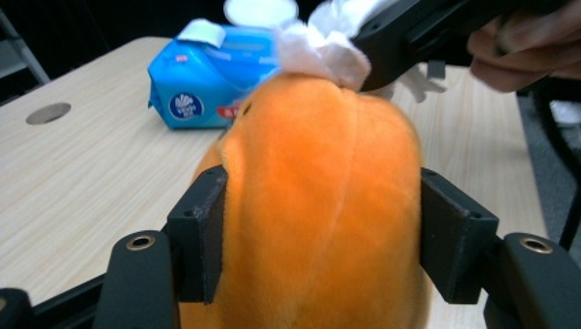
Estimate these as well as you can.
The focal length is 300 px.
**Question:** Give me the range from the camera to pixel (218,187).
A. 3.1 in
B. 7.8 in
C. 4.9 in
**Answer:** A

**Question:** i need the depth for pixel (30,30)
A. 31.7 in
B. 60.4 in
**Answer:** B

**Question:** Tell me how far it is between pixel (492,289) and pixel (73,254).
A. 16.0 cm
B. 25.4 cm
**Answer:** B

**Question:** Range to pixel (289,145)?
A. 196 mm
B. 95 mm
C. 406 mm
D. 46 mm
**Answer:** B

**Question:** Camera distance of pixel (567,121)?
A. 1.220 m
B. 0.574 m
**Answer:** A

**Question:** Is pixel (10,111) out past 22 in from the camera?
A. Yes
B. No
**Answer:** B

